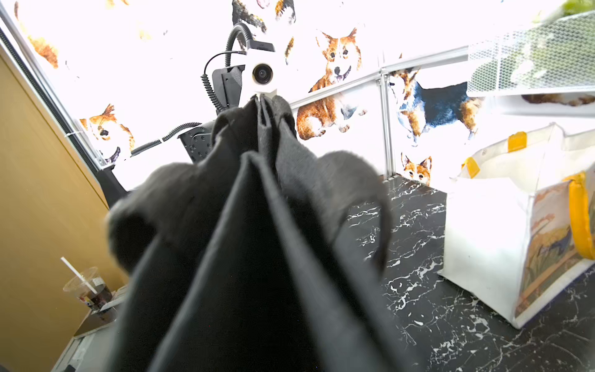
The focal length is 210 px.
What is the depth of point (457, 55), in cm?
56.4
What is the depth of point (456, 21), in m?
0.546
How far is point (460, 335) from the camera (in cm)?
38.0
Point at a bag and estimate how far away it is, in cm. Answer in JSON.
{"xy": [521, 207], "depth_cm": 30.8}
